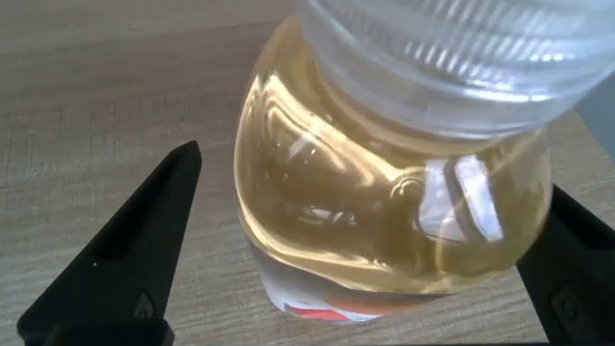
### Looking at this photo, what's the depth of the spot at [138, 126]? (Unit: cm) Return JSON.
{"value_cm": 22.1}

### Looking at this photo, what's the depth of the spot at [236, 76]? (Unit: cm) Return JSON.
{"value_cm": 24.4}

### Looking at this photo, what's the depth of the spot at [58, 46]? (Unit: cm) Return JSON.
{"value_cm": 24.6}

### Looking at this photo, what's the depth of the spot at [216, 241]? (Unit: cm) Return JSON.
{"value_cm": 19.1}

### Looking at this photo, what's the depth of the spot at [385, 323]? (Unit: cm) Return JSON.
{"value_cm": 17.8}

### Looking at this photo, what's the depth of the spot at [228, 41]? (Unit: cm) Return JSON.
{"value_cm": 25.9}

